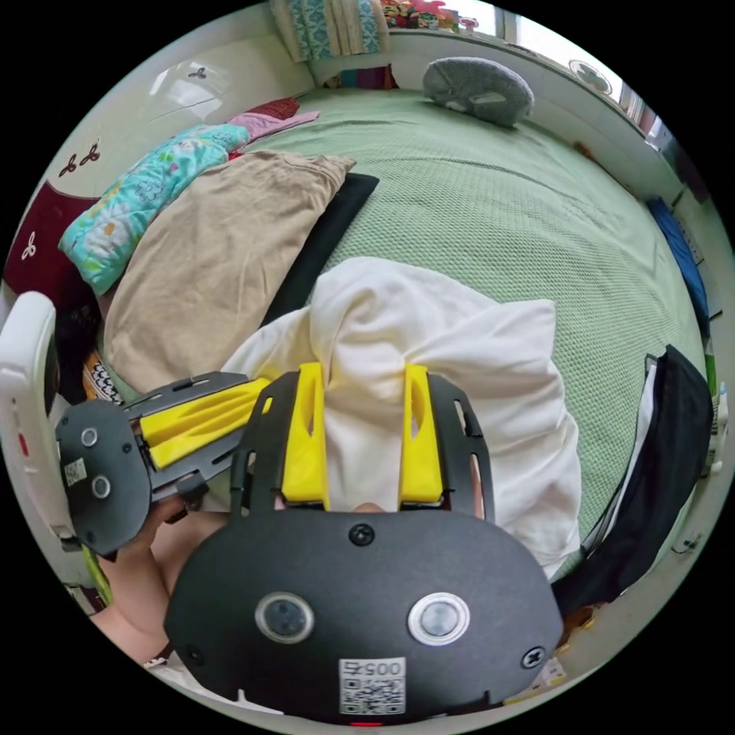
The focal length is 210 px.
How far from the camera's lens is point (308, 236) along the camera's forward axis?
0.809 ft

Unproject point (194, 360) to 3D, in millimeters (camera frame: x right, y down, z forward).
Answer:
(-199, -13, 195)

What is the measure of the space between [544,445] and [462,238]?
306 mm

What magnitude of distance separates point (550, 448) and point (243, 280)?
15.99 inches

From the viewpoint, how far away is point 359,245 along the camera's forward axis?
0.283 meters

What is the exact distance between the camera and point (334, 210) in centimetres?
25.6

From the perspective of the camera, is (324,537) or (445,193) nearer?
(324,537)

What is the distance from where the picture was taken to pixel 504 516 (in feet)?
0.615

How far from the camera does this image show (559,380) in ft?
0.593

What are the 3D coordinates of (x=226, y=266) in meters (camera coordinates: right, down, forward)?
(-0.171, -0.127, 0.204)

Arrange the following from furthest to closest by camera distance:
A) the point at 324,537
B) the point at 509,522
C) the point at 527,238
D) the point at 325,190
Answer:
the point at 527,238
the point at 325,190
the point at 509,522
the point at 324,537

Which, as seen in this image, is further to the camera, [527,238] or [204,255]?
[527,238]

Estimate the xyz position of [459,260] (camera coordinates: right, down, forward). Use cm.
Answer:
(12.7, -15.6, 26.1)

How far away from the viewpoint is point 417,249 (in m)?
0.270

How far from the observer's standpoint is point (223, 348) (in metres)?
0.198

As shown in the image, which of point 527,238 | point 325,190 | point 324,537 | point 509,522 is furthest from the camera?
point 527,238

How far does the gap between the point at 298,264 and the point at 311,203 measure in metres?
0.083

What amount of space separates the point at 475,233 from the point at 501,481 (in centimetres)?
34.8

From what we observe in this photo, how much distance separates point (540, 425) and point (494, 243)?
0.880 ft

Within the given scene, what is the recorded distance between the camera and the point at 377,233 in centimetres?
28.2

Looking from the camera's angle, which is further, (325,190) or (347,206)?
(347,206)

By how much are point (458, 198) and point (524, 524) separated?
0.512 metres

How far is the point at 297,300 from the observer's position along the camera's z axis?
0.244m
